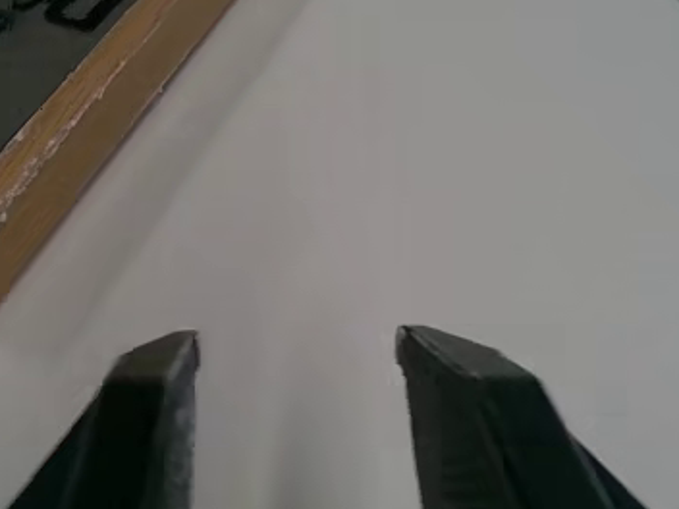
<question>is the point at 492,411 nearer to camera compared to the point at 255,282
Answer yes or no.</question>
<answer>yes</answer>
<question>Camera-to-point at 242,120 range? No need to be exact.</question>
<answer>0.20 m</answer>
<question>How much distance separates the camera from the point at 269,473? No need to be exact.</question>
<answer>0.14 m</answer>
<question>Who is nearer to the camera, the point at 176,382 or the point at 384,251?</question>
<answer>the point at 176,382</answer>
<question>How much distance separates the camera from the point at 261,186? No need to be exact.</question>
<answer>0.18 m</answer>
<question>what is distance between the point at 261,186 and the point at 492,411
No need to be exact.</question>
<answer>0.12 m</answer>
